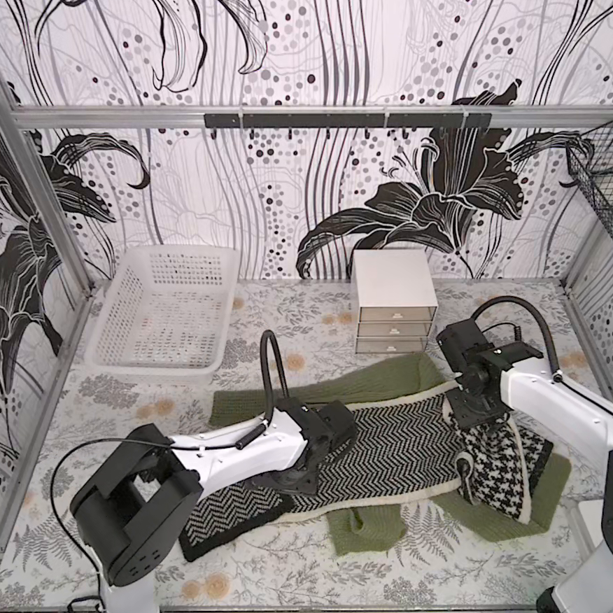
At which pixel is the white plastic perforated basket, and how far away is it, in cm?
(160, 309), 116.9 cm
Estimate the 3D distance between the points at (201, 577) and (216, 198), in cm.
73.8
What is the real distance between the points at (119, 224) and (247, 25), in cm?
51.5
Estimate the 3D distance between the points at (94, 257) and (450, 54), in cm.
87.2
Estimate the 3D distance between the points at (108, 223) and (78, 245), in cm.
10.3
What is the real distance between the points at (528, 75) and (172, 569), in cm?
103.8
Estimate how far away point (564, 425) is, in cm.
56.0
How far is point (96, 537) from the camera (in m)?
0.479
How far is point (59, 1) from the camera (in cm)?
80.4
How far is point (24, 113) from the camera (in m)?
0.933
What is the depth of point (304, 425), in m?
0.636
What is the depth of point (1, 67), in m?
0.873
